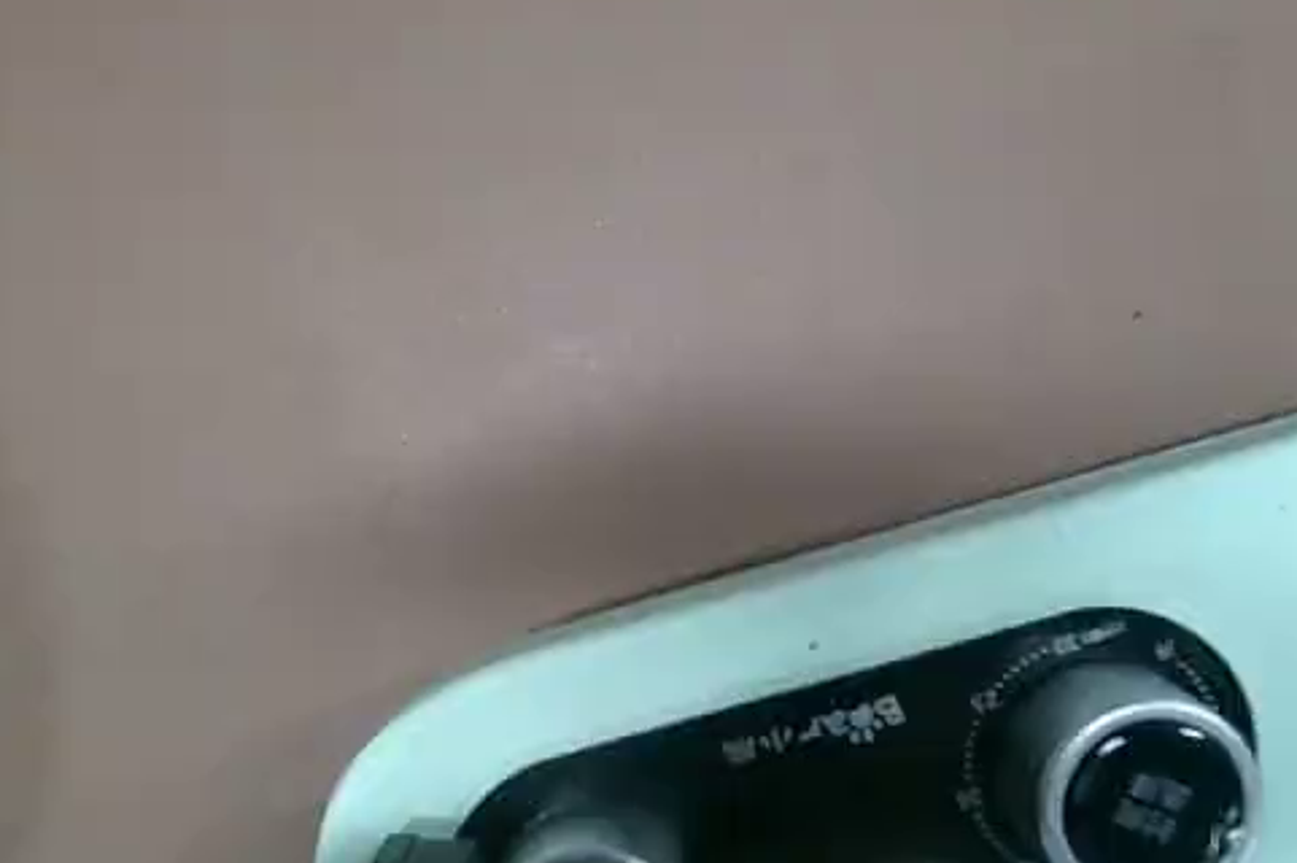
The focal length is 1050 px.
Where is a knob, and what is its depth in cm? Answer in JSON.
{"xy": [1128, 783], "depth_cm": 14.8}
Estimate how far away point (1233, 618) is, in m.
0.17
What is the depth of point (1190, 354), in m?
0.21
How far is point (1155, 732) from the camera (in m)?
0.15
